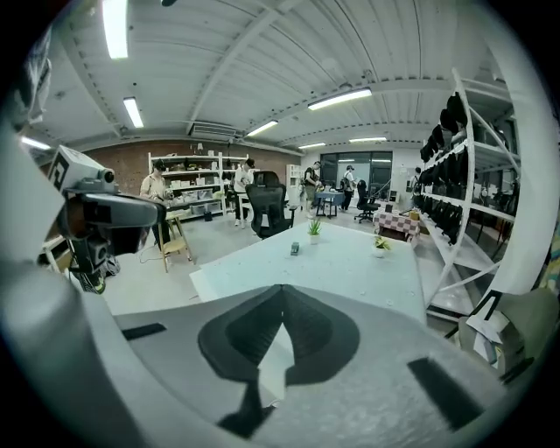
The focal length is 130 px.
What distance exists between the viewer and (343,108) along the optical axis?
2468mm

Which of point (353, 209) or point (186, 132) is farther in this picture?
point (353, 209)

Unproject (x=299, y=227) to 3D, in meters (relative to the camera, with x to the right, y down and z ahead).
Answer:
(0.107, 0.050, 0.778)

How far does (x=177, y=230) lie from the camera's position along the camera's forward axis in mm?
2606

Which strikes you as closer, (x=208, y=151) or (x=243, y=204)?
(x=243, y=204)

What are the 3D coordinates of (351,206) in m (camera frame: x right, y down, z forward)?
(2.915, -0.569, 5.133)

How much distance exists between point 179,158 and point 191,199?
1.18 m

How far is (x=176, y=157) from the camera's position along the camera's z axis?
2762 millimetres

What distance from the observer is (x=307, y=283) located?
0.35m

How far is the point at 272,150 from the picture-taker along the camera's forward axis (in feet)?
17.05

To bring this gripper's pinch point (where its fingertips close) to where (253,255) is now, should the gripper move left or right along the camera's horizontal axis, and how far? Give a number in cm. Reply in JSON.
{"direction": "left", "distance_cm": 10.4}

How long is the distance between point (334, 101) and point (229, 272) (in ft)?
9.45

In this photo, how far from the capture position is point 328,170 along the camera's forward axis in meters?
5.43

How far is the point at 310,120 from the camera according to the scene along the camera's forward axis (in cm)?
331.6

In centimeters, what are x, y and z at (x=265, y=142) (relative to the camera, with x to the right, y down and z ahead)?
(-66.9, -318.4, 493.0)

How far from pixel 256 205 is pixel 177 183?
302.0 cm

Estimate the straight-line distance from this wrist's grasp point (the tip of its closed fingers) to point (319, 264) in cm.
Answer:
37.1

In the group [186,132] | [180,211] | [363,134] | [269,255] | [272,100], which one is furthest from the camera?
[363,134]

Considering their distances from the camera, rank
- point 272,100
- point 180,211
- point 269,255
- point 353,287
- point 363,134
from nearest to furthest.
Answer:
1. point 353,287
2. point 269,255
3. point 180,211
4. point 272,100
5. point 363,134

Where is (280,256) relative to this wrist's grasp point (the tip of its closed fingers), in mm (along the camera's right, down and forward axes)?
(2, 88, 380)

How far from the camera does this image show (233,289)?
1.061 ft

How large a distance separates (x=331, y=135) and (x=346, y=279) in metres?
5.01

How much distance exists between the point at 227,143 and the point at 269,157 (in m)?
1.78

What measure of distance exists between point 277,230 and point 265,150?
4.50 m

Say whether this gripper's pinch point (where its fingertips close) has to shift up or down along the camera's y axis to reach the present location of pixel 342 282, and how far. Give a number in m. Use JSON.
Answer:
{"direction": "down", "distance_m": 0.131}

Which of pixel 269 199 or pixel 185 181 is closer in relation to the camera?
pixel 269 199

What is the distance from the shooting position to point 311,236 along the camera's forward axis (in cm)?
56.3
